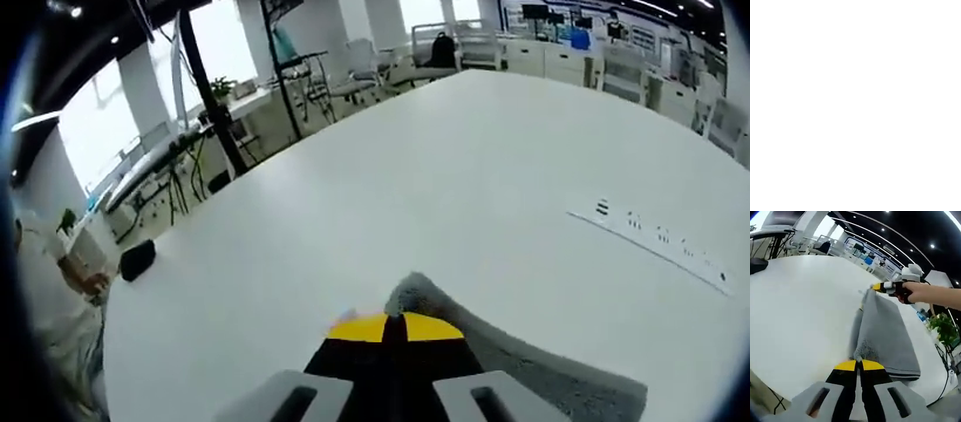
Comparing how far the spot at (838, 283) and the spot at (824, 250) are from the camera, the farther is the spot at (824, 250).
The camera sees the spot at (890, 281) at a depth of 11.1 inches.
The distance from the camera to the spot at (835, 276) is 13.4 inches.
